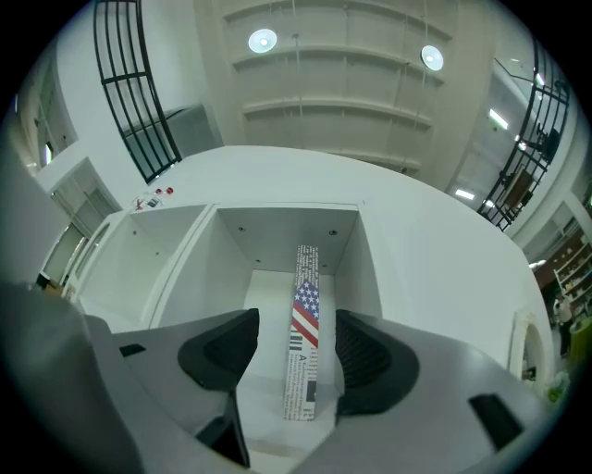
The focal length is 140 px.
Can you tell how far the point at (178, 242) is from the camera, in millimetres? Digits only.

404

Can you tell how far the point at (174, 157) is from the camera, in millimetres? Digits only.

1747

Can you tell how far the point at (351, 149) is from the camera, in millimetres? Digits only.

3695

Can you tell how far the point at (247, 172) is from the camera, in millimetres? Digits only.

952

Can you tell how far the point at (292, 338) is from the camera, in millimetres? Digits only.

164

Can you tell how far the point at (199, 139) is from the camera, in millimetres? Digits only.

2720

